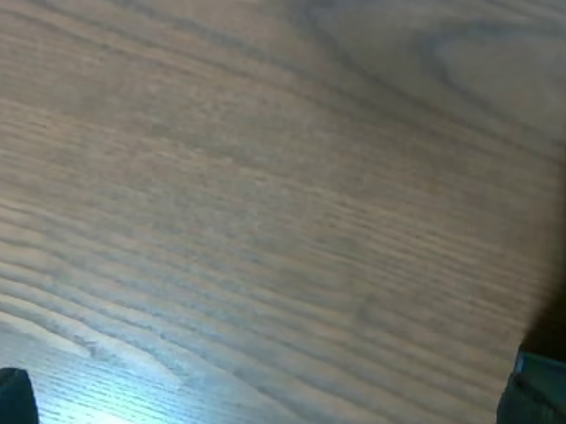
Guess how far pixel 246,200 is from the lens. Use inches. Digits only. 13.5
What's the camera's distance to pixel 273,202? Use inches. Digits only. 13.5
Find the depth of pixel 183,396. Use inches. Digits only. 12.9
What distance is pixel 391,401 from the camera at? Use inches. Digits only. 13.1
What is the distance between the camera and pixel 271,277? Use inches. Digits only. 13.3
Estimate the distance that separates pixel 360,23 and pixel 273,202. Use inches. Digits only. 5.3
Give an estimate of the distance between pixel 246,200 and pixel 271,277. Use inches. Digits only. 2.0
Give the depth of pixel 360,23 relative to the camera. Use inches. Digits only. 14.2
